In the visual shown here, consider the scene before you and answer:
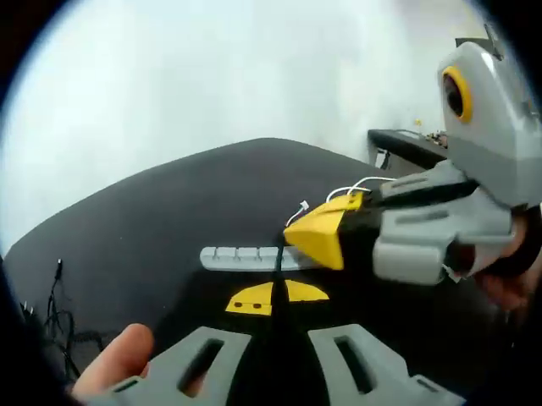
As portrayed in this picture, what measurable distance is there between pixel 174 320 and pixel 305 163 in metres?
0.315

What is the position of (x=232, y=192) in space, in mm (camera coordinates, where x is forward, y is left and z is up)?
(240, 59, 16)

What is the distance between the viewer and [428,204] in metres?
0.070

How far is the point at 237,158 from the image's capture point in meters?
0.357

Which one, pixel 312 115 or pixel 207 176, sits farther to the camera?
pixel 312 115

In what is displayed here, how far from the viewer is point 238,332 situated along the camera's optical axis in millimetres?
57

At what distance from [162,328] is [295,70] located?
2.098ft

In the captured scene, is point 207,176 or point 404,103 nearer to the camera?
point 207,176

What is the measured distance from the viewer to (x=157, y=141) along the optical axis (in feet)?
1.068

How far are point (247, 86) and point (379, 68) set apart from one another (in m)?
0.897

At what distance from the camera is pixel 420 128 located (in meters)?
1.188

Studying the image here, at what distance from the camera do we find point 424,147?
2.408 feet

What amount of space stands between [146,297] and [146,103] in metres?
0.379

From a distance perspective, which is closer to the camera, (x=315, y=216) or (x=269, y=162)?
(x=315, y=216)

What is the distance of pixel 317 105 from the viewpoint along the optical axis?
0.569 meters

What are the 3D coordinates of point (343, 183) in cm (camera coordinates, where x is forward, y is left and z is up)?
(26.2, -10.4, 3.0)

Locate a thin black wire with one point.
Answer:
(279, 258)

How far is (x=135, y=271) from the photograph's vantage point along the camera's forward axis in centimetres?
11.9

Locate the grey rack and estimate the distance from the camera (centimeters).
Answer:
(246, 257), 13.3 centimeters
